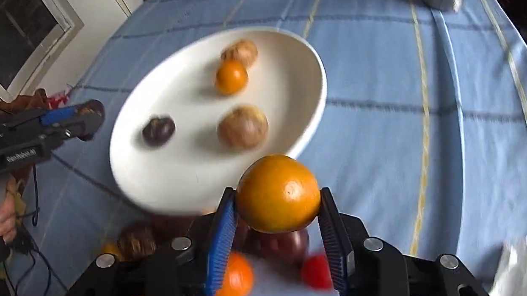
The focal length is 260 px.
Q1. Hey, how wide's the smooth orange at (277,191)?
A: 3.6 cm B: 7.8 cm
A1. A

